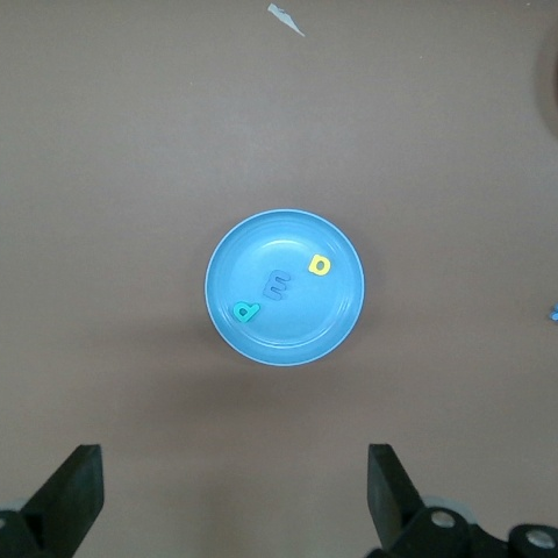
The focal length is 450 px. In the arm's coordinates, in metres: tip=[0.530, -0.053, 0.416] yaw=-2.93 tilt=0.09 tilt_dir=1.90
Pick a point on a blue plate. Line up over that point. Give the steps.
Blue plate: pixel (302, 326)
Spot straight below the gripper: (253, 276)
Error right in the picture ≈ 0.063 m
Error up in the picture ≈ -0.066 m
Picture right, in the arm's axes = (cos(yaw), sin(yaw)) = (cos(-2.93), sin(-2.93)) = (-0.978, -0.210)
Picture up, in the arm's axes = (-sin(yaw), cos(yaw)) = (0.210, -0.978)
Move = error right × picture right + error up × picture up = 0.063 × (-0.978, -0.210) + (-0.066) × (0.210, -0.978) = (-0.075, 0.051) m
Target = tip + move = (0.530, -0.053) + (-0.075, 0.051) = (0.455, -0.002) m
Distance to move = √((-0.075)² + 0.051²) = 0.091 m
Lined up to begin with (within 0.02 m)? 0.091 ≥ 0.02, so no
